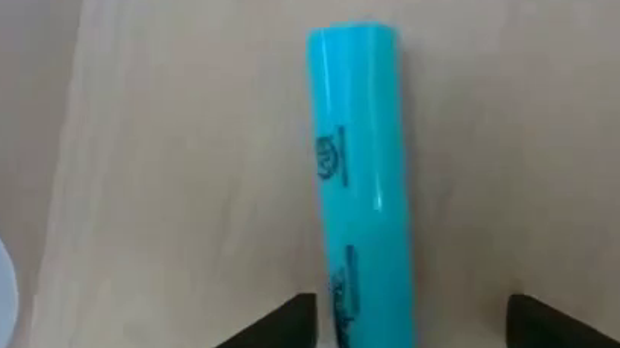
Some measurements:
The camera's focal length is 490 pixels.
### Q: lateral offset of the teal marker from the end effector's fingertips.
0.9 centimeters to the left.

